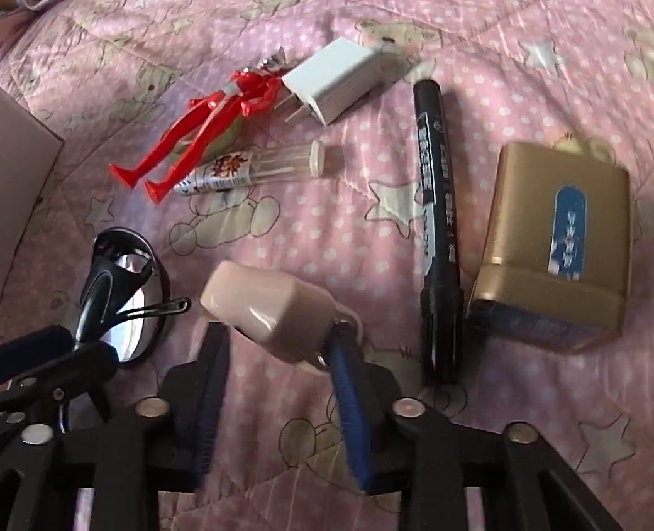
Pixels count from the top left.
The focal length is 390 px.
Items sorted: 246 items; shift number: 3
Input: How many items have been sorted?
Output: 246 items have been sorted.
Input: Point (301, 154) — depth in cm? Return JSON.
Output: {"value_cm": 18.0}
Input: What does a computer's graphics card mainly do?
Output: It produces the images that are shown on the screen.
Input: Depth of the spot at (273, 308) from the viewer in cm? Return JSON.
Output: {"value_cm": 10.7}
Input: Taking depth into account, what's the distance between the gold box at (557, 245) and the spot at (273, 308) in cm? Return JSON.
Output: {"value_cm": 8.1}
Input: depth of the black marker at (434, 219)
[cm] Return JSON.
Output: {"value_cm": 14.0}
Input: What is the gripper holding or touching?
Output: It has a smooth, pale pink object between its jaws.
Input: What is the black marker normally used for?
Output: Writing or drawing
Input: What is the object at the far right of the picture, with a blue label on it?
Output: A gold box or tin
